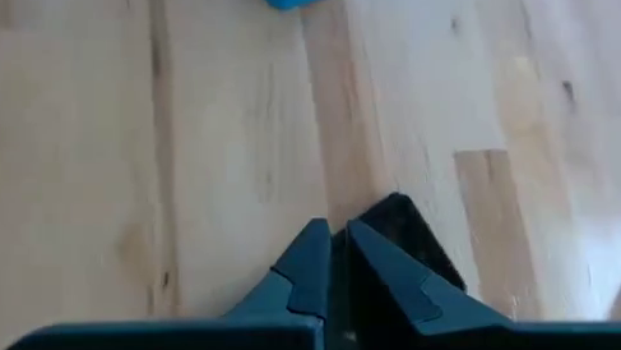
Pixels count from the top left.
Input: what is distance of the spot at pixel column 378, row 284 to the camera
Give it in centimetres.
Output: about 7.2 centimetres
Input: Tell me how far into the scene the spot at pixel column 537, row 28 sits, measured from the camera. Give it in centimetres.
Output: about 30.9 centimetres
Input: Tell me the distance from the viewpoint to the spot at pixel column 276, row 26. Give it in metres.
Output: about 0.244 metres
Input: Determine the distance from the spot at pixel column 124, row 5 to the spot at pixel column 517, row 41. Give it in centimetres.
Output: about 26.4 centimetres
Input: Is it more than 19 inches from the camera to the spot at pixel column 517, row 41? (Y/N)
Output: N
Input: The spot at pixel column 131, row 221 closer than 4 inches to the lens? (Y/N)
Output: N
